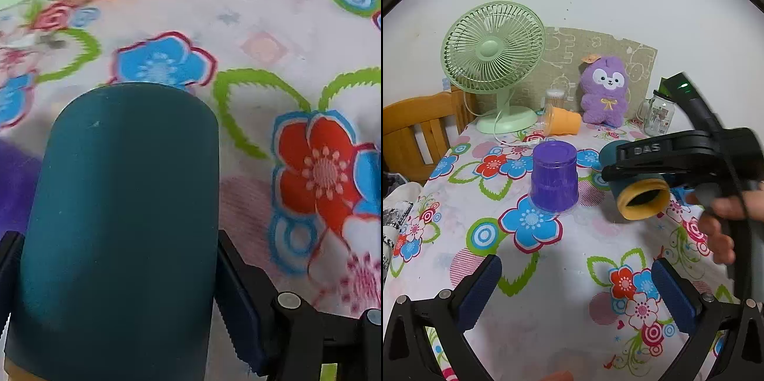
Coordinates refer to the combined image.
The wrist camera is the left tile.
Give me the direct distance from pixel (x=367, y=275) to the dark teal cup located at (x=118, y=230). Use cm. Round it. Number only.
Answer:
14
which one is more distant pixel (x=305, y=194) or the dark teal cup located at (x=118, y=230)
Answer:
pixel (x=305, y=194)
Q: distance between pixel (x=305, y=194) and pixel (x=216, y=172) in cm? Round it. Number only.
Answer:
8
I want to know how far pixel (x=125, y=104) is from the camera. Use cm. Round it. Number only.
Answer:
10
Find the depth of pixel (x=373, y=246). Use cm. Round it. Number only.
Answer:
15
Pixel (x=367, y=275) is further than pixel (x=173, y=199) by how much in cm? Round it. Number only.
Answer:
5
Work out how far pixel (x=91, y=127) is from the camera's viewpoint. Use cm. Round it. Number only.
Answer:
10
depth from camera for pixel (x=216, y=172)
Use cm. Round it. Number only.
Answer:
12
